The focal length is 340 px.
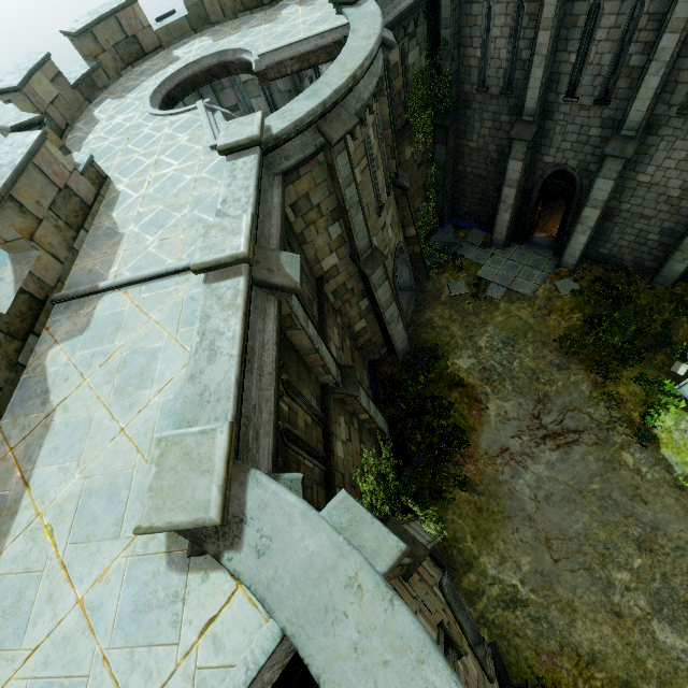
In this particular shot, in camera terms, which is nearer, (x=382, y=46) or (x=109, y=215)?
(x=109, y=215)

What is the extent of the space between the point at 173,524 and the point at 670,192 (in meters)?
16.7

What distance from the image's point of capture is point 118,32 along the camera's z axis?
11.3 metres

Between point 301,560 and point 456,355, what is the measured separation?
42.4ft

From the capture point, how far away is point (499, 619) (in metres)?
10.3

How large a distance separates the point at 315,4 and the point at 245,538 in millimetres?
14436

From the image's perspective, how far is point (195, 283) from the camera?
17.8 ft

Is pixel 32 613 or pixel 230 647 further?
pixel 32 613

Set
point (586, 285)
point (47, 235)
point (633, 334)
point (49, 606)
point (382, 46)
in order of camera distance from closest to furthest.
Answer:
point (49, 606) → point (47, 235) → point (382, 46) → point (633, 334) → point (586, 285)

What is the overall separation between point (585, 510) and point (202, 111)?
52.3 ft

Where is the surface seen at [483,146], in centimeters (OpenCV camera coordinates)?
(599, -849, 1480)

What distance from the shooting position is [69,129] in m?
10.4

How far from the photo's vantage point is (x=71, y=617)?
11.0 feet

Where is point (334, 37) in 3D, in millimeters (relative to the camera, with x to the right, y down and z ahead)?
(-245, -8239, 9234)

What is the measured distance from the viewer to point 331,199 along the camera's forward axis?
9.24 metres

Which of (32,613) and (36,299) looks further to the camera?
(36,299)

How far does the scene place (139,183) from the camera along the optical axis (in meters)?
7.59

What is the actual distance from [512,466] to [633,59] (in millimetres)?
12977

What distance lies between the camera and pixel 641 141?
10.9 metres

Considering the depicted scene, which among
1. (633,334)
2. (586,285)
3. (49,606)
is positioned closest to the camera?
(49,606)

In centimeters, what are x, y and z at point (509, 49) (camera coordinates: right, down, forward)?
(563, -1002, 1173)

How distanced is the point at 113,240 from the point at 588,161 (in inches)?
608

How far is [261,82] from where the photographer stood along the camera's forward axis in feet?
32.5
